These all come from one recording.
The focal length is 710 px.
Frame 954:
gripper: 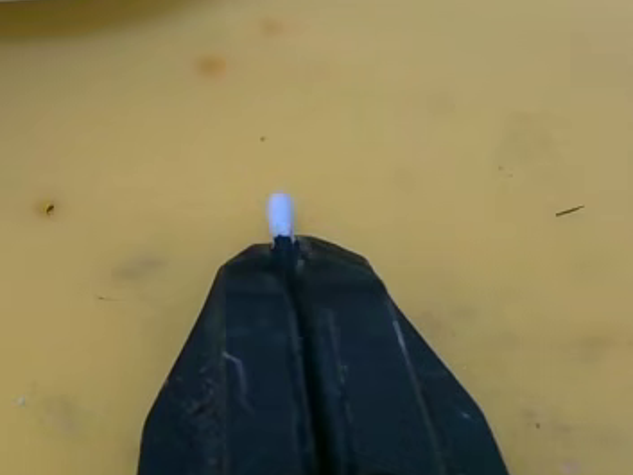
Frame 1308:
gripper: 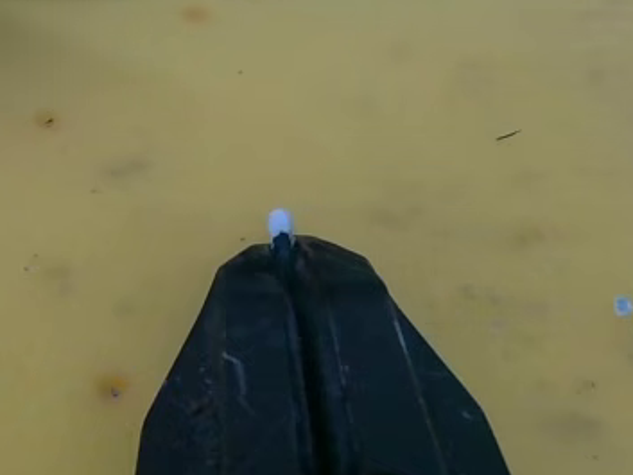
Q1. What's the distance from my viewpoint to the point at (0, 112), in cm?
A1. 12.0

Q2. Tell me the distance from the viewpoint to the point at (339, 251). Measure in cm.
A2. 9.7

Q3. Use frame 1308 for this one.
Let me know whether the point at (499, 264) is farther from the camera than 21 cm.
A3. No

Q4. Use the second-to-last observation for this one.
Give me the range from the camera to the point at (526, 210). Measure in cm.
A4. 12.2

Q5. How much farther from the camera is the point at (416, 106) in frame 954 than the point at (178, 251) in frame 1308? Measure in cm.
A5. 2.6

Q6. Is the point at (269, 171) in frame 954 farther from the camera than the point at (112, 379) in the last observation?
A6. Yes

